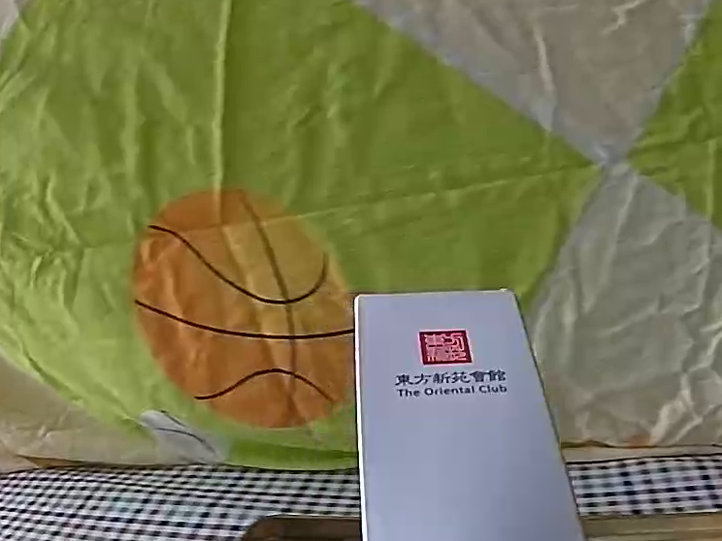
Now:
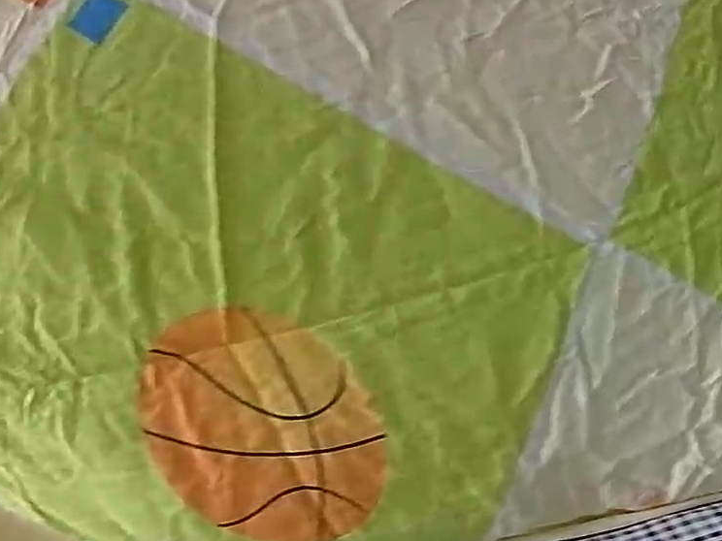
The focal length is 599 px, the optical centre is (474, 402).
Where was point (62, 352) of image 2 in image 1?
[69, 224]
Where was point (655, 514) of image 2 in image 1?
[634, 454]
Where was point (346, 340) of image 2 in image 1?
[333, 232]
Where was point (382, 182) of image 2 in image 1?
[389, 79]
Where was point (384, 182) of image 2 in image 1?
[391, 79]
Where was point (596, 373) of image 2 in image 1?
[588, 297]
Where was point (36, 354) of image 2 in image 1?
[45, 224]
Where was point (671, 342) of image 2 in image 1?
[676, 278]
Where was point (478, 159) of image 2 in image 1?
[492, 63]
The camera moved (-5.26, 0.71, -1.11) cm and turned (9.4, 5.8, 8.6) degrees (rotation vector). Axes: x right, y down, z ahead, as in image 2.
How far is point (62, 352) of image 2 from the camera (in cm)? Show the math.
In image 1: (69, 224)
Lens distortion: too large to triangulate
Depth by eye ≈ 31.6 cm
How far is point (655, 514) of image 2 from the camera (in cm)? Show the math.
In image 1: (634, 454)
Lens distortion: too large to triangulate
Depth by eye ≈ 43.0 cm
